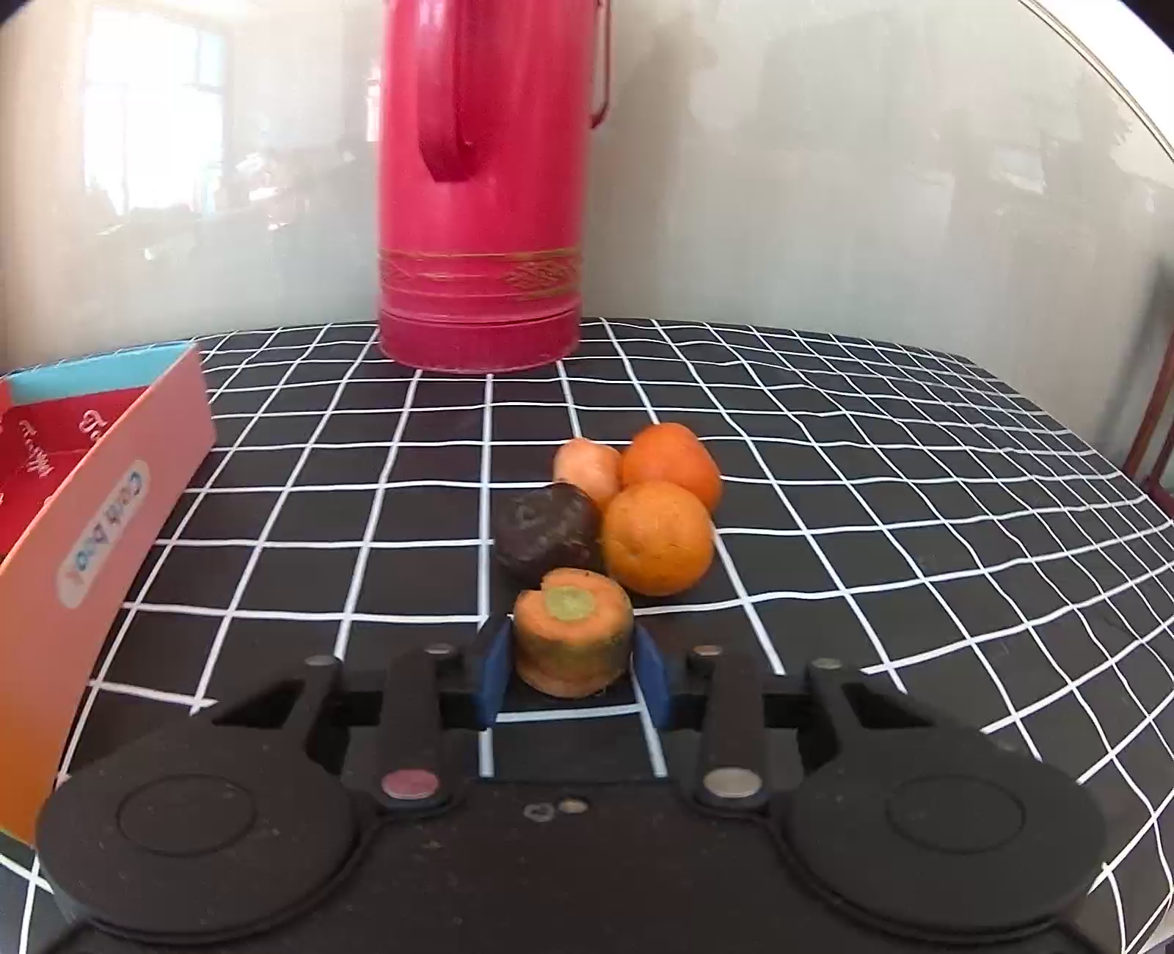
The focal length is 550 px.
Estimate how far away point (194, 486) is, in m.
0.22
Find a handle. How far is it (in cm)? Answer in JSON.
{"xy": [446, 153], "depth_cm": 24.2}
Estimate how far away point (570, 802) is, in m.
0.05
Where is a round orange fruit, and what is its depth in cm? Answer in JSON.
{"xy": [658, 531], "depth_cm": 16.8}
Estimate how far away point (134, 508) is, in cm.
16.3
